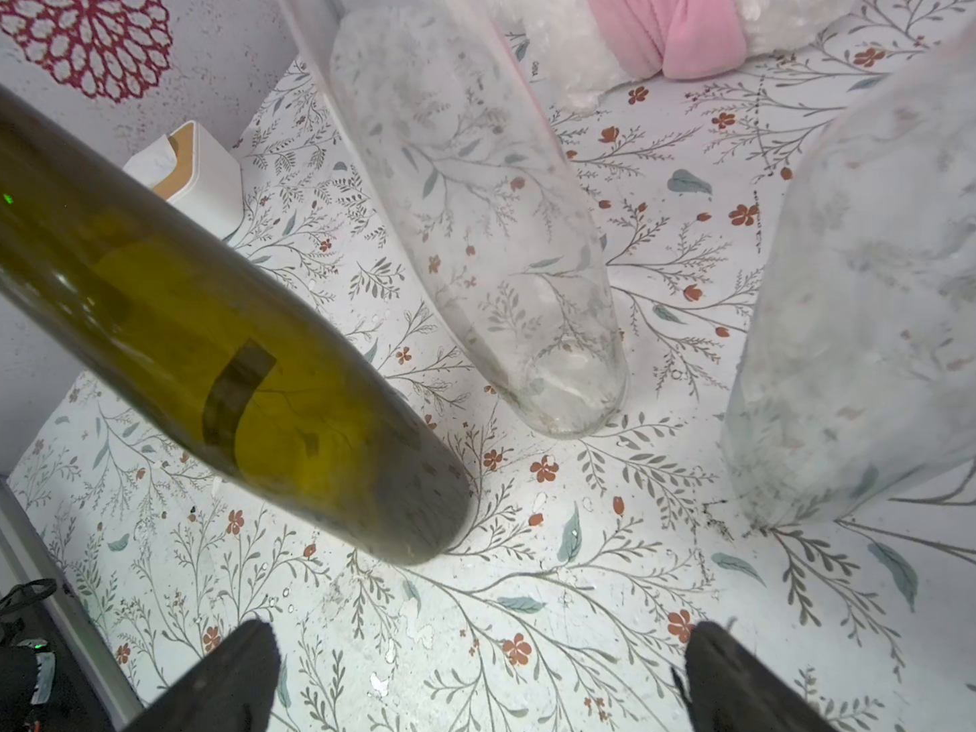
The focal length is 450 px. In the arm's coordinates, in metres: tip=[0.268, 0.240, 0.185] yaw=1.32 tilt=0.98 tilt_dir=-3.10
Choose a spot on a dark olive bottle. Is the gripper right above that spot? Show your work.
Dark olive bottle: at (206, 344)
Going straight down, the gripper lands at: (609, 641)
Error right in the image ≈ -0.080 m
Error up in the image ≈ 0.074 m
Image right, in the arm's axes = (cos(yaw), sin(yaw)) = (cos(1.32), sin(1.32)) = (0.248, 0.969)
Image up, in the arm's axes = (-sin(yaw), cos(yaw)) = (-0.969, 0.248)
Move = error right × image right + error up × image up = -0.080 × (0.248, 0.969) + 0.074 × (-0.969, 0.248) = (-0.092, -0.059) m
Goal = tip + move = (0.268, 0.240) + (-0.092, -0.059) = (0.176, 0.181) m
Length of the move = √((-0.092)² + (-0.059)²) = 0.109 m
Lined up (within 0.02 m)? 0.109 ≥ 0.02, so no
